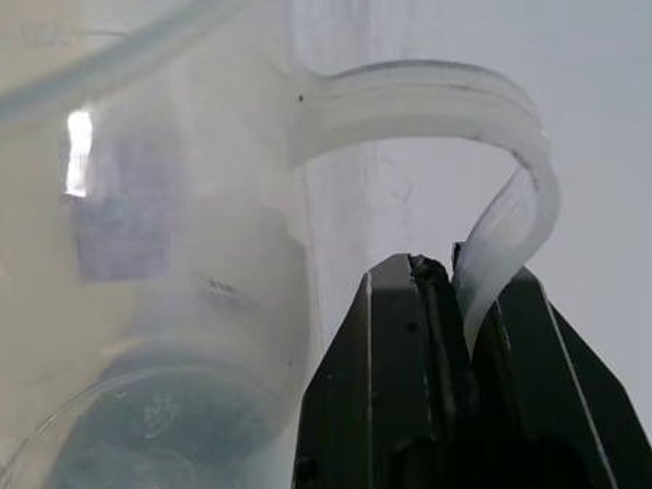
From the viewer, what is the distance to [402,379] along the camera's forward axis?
0.06m

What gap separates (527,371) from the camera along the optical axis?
6.0cm

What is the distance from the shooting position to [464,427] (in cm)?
6.0

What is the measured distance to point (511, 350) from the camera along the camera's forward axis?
63 mm

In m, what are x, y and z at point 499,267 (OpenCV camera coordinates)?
(0.022, 0.003, 0.070)

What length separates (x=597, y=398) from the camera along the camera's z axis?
2.32 inches

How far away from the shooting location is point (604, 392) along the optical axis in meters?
0.06

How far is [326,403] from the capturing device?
6.1cm

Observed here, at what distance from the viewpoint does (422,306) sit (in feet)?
0.23

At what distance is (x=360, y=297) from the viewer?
72 mm
